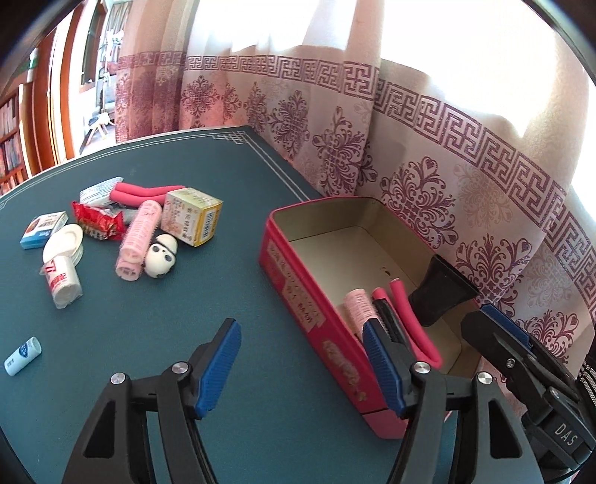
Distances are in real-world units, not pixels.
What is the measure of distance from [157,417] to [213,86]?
79.0 centimetres

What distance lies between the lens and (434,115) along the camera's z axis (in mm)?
178

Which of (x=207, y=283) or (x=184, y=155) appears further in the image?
(x=184, y=155)

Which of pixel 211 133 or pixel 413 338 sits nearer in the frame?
pixel 413 338

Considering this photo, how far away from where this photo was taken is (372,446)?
0.483ft

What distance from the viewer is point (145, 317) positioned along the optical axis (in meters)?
0.172

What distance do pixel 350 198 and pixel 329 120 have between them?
14.0cm

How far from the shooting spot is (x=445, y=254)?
0.850 ft

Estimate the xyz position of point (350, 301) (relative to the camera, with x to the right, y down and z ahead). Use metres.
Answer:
(0.047, 0.039, 0.217)

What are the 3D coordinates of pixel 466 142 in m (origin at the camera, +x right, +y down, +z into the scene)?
(0.176, -0.128, 0.172)

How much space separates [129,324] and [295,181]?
13.11 inches

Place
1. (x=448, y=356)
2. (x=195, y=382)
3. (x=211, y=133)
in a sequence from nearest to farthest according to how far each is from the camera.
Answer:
1. (x=195, y=382)
2. (x=448, y=356)
3. (x=211, y=133)

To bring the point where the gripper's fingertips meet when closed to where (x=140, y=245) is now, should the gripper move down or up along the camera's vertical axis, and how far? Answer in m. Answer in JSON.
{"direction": "up", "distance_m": 0.050}

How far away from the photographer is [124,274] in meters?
0.177

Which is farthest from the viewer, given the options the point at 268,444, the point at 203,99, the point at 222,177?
the point at 203,99

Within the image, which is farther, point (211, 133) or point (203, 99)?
point (203, 99)

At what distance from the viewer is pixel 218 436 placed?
0.424 ft

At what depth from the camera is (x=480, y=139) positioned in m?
0.164

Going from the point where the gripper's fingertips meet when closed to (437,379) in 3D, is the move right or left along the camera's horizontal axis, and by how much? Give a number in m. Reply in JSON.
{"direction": "right", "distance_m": 0.050}

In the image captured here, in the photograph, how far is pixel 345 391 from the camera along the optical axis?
0.175m

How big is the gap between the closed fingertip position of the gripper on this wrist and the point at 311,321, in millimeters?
62

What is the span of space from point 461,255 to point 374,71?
25.0 cm

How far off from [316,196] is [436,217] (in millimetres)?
196

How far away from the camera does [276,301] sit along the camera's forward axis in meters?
0.224

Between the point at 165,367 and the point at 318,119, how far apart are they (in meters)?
0.389

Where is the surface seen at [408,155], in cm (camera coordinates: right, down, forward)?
(13.0, -13.1, 23.8)

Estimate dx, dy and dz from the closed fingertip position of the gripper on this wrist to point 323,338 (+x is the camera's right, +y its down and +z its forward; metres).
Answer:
(0.018, 0.029, 0.052)
